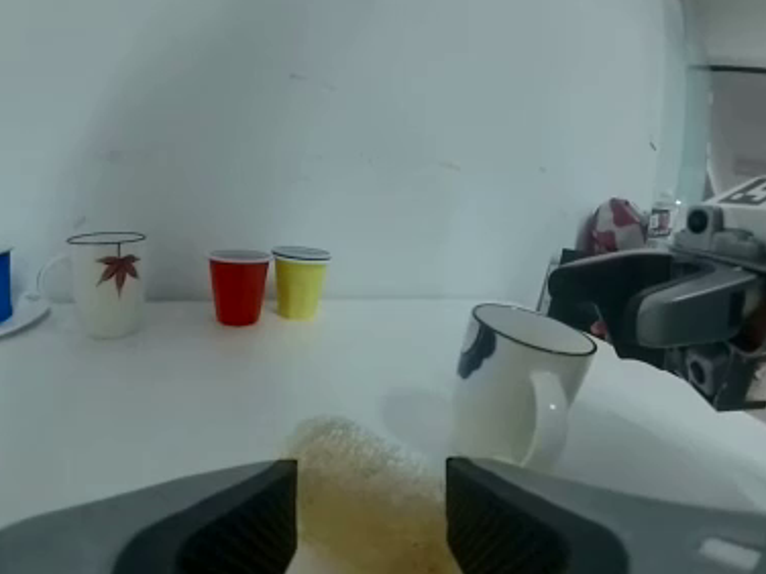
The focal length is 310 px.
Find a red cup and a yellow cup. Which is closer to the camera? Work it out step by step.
Red cup: pixel (237, 290), depth ≈ 31.5 cm
Yellow cup: pixel (300, 285), depth ≈ 36.0 cm
Depths: 31.5 < 36.0
Answer: red cup
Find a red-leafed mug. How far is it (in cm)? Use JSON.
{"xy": [106, 285], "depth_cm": 22.7}
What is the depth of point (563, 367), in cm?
14.4
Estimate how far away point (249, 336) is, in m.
0.32
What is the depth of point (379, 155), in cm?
43.9
